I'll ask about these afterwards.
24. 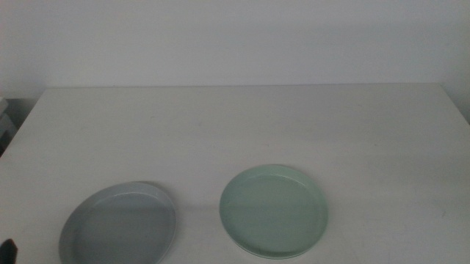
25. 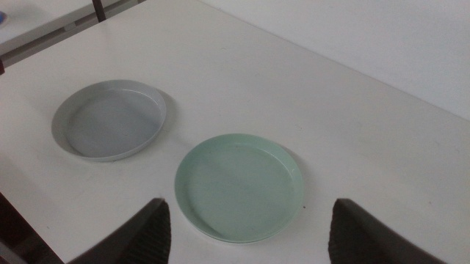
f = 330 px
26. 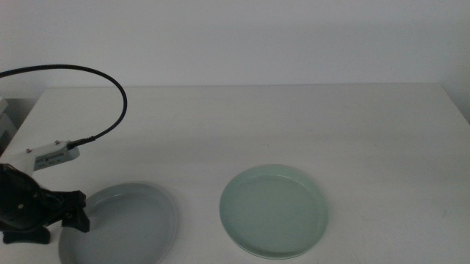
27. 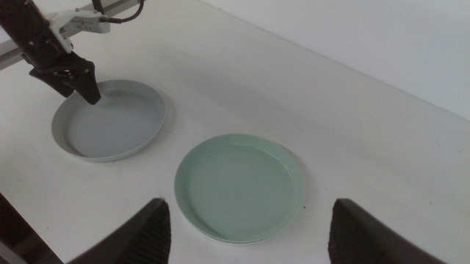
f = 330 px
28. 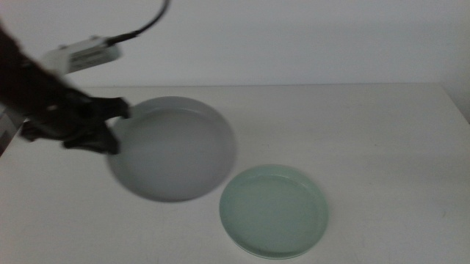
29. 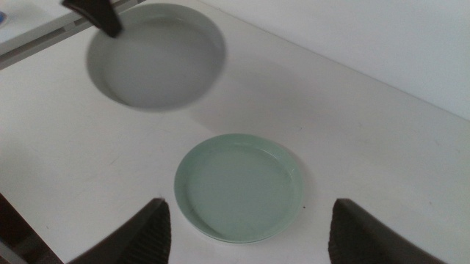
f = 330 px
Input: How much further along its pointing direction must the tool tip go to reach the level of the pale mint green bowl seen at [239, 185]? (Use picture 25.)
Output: Looking down the gripper's axis, the fingertips are behind the pale mint green bowl seen at [239, 185] by 33 centimetres.
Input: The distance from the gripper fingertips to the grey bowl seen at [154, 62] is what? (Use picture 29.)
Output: The distance separating the grey bowl seen at [154, 62] from the fingertips is 37 centimetres.
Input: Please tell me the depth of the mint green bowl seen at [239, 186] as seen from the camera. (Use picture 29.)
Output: The scene depth at the mint green bowl seen at [239, 186] is 49 centimetres.
